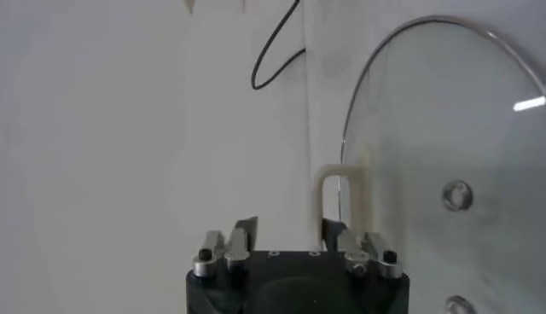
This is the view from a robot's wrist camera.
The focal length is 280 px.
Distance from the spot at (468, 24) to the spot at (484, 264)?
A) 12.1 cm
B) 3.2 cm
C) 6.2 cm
A

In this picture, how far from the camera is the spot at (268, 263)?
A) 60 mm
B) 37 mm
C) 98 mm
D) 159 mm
D

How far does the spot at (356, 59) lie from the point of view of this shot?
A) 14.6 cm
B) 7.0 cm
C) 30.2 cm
C

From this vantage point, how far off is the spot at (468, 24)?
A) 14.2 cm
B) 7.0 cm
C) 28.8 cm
A

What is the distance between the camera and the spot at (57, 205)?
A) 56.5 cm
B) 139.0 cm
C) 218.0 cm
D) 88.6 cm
A

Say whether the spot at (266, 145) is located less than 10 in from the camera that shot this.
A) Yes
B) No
B

